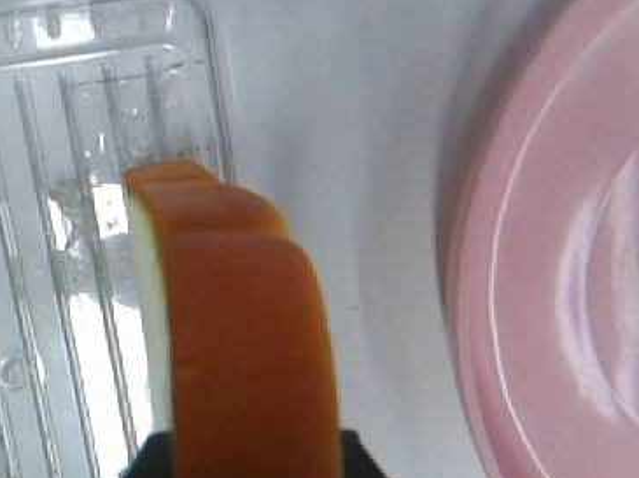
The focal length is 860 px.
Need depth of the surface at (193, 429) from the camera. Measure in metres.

Maybe 0.088 m.

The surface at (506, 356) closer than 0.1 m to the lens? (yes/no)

no

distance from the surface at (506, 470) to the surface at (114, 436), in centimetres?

Somewhere around 10.5 cm.

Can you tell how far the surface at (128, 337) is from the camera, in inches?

Estimated at 9.0 in.

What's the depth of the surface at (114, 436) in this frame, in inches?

Maybe 9.1 in.

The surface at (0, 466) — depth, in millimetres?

The depth is 227 mm.

